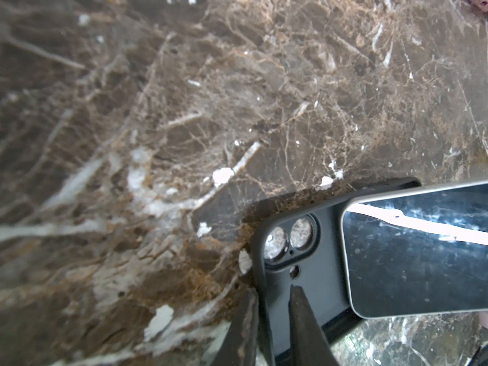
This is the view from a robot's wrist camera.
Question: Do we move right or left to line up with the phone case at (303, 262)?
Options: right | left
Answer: right

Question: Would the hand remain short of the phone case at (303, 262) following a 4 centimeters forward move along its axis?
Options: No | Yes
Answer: No

